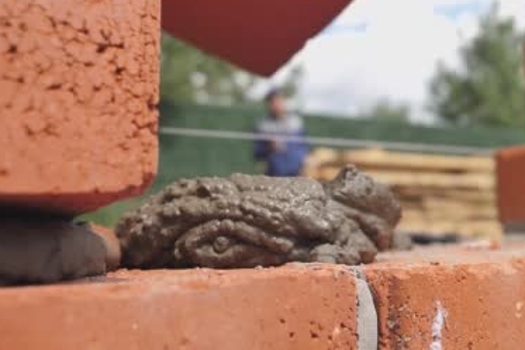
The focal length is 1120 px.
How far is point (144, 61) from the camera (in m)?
0.60
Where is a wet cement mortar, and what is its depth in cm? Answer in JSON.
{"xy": [262, 222], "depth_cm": 65.5}
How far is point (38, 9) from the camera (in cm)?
59.0
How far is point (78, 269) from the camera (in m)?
0.61
